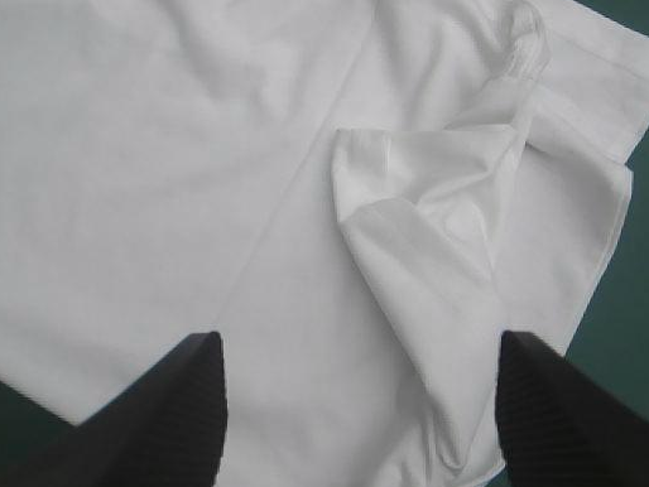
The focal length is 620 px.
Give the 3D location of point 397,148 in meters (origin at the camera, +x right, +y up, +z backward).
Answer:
(0.038, 0.050, -0.325)

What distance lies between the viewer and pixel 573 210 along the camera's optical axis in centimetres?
31.4

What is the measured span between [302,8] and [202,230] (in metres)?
0.14

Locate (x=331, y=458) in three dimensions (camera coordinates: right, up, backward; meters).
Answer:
(0.004, -0.106, -0.314)

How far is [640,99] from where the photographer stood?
32.1 centimetres

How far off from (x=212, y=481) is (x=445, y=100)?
0.26m

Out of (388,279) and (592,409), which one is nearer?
(592,409)

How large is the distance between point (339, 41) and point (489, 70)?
0.279 ft

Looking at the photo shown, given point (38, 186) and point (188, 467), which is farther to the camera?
point (38, 186)

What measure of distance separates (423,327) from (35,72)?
0.27m

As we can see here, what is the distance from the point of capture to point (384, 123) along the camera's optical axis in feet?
1.10

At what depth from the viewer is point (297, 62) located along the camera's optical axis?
1.143 feet

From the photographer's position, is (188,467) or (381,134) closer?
(188,467)

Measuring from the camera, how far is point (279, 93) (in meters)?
0.35

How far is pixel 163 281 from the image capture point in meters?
0.34

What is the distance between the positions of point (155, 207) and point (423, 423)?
0.18 m

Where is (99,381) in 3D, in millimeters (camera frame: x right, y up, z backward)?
(-117, -72, -336)

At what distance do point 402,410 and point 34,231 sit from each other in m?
0.22

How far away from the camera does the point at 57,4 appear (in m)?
0.37

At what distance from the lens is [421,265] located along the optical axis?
304mm

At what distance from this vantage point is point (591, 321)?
30.9 cm
